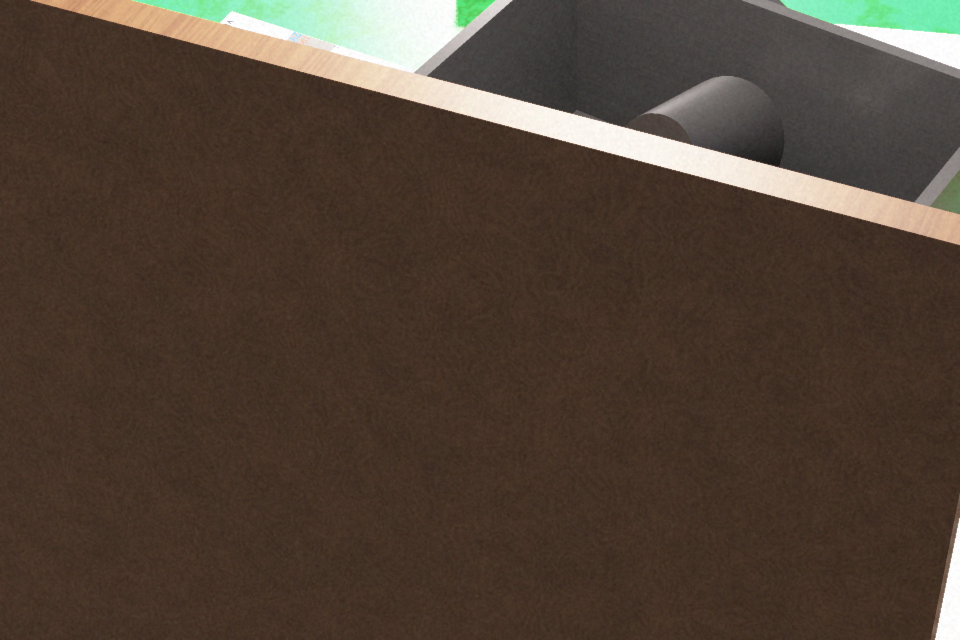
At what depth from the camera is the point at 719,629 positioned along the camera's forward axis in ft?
3.943

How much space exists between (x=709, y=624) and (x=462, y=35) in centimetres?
57.6

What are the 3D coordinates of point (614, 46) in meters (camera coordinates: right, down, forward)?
(0.108, -0.220, 1.742)

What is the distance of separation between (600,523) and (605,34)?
2.142 ft

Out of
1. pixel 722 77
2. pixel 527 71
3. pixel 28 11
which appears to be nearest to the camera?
pixel 28 11

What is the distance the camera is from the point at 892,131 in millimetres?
1626

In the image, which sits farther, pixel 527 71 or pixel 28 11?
pixel 527 71

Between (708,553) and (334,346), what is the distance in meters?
0.232

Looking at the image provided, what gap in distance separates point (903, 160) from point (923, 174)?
18 millimetres

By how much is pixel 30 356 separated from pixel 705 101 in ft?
1.710

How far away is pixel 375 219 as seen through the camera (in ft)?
3.614

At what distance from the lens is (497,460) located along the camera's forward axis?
3.894 ft

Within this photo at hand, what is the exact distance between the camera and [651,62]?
5.673ft

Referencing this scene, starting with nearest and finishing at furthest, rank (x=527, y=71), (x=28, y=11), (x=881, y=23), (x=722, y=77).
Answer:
(x=28, y=11) < (x=722, y=77) < (x=527, y=71) < (x=881, y=23)

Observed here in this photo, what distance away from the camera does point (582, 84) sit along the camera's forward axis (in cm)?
179.0

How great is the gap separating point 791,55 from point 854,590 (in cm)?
61.3

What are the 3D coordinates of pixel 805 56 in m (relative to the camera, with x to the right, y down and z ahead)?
(0.246, -0.199, 1.632)

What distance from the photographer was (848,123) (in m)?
1.647

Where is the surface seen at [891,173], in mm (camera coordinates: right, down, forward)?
(314, -112, 1652)

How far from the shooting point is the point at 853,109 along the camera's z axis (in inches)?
64.39

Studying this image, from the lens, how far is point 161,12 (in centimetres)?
109.3

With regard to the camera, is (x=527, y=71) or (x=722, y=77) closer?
(x=722, y=77)

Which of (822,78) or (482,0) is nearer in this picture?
(822,78)
